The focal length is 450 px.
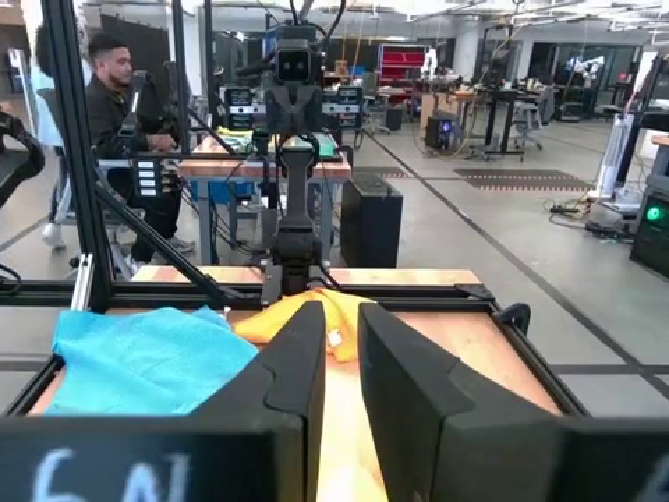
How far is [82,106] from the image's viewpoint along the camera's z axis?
0.68 m

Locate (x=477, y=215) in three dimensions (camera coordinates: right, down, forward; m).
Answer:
(1.165, -0.294, 3.790)

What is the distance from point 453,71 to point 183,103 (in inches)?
164.45

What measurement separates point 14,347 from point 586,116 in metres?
6.20

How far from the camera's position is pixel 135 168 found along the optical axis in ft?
6.46

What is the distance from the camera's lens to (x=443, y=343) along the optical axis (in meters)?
0.76

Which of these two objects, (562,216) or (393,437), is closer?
(393,437)

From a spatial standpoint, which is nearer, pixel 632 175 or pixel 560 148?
pixel 632 175

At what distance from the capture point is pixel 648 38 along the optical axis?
5.15 m

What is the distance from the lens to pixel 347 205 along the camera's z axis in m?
2.59

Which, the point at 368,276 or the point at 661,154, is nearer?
the point at 368,276

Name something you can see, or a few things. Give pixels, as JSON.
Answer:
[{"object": "person", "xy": [117, 84]}]

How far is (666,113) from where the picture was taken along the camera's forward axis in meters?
3.13

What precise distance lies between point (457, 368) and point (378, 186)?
2.50 meters

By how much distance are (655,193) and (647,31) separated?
332.4 cm

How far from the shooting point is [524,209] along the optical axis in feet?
12.99

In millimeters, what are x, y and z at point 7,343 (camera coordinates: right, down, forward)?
(-1527, 434, 1990)

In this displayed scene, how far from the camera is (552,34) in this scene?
520.8 centimetres
